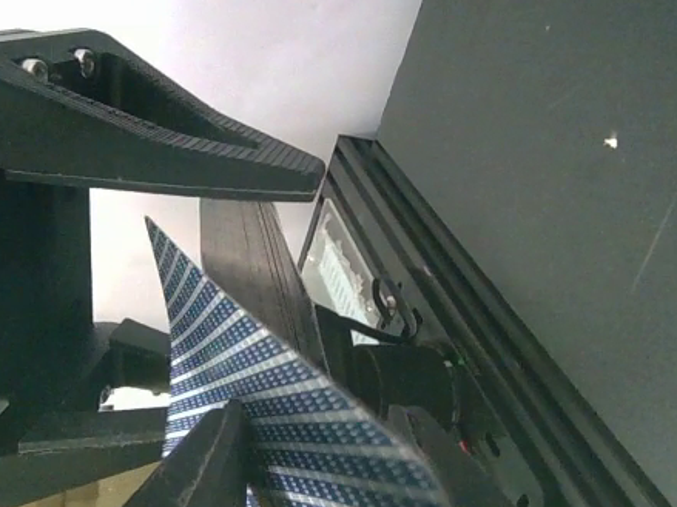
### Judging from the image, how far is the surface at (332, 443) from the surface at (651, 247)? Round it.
Roughly 0.24 m.

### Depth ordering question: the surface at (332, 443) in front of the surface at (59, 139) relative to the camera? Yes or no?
Yes.

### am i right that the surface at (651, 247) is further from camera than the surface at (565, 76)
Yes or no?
No.

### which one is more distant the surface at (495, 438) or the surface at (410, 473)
The surface at (495, 438).

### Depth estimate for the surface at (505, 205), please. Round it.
Roughly 0.37 m.

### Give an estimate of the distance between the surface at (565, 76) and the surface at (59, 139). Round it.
Roughly 0.29 m.

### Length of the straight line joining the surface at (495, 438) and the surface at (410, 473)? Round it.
Roughly 0.30 m.

